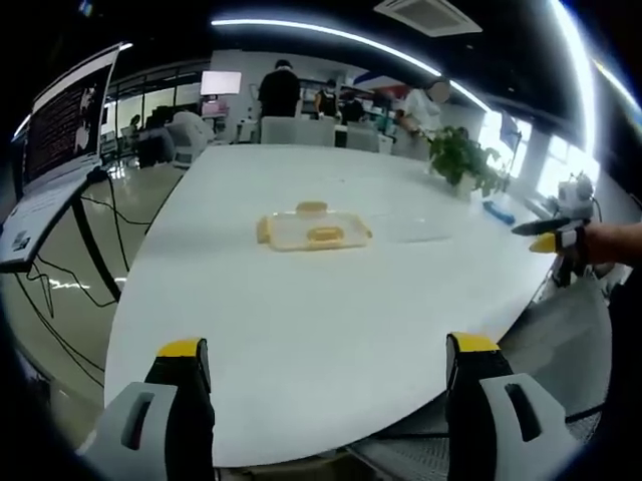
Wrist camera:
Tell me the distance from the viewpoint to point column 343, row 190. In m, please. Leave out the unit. 0.583
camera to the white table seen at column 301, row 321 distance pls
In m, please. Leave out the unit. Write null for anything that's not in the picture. 0.229
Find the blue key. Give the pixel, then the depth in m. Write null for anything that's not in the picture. null
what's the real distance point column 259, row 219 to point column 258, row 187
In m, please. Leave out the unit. 0.166
